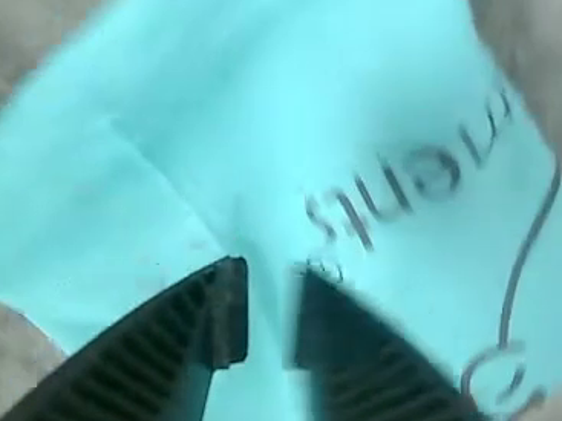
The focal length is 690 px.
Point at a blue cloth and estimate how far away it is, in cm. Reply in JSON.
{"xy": [290, 98], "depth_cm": 18.4}
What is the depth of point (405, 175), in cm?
19.5
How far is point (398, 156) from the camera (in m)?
0.193
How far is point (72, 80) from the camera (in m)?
0.182
